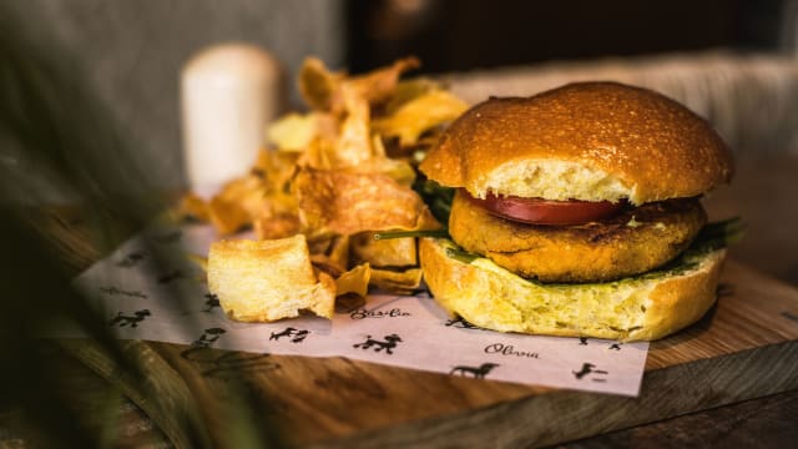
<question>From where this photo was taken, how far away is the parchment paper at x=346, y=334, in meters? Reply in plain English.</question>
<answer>Relative to the camera, the parchment paper at x=346, y=334 sits at a depth of 0.473 m.</answer>
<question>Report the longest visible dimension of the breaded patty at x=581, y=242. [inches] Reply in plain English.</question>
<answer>Taking its longest dimension, the breaded patty at x=581, y=242 measures about 3.4 in.</answer>
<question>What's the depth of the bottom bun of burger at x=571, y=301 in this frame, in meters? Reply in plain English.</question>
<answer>The distance between the lens and the bottom bun of burger at x=571, y=301 is 0.461 m.</answer>
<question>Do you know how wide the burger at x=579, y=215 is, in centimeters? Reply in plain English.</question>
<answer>A grasp on the burger at x=579, y=215 requires a jaw opening of about 11.1 cm.</answer>
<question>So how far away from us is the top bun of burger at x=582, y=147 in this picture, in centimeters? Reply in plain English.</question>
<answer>The top bun of burger at x=582, y=147 sits 45.4 cm from the camera.</answer>
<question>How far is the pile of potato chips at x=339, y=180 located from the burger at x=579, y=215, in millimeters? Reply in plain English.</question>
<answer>The estimated distance from the burger at x=579, y=215 to the pile of potato chips at x=339, y=180 is 117 mm.</answer>
